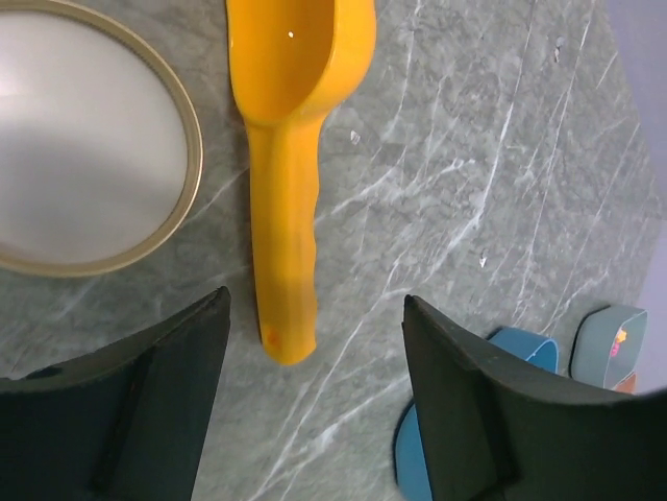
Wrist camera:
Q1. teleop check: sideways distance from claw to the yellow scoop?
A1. Left: 0.6 centimetres.

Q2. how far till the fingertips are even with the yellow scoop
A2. 6.5 centimetres.

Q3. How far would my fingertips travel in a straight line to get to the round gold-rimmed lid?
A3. 12.0 centimetres.

